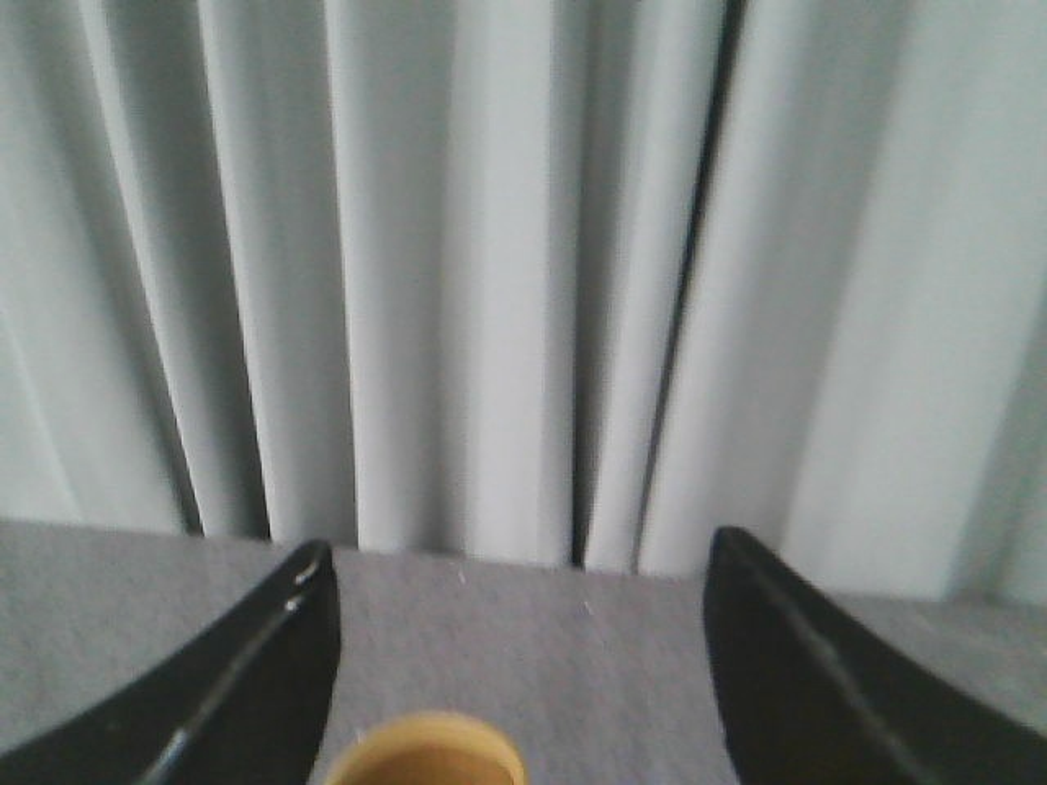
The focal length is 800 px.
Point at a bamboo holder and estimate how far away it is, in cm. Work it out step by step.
Position in the image: (426, 748)
Edge pixels: (349, 748), (516, 748)
Apparent size = 516 - 349 = 167 px
Real size ~ 7.2 cm
Depth = focal length * real size / apparent size = 800 * 7.2 / 167 = 34.5 cm
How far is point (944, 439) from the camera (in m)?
0.572
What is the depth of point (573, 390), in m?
0.620
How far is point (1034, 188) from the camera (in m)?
0.491
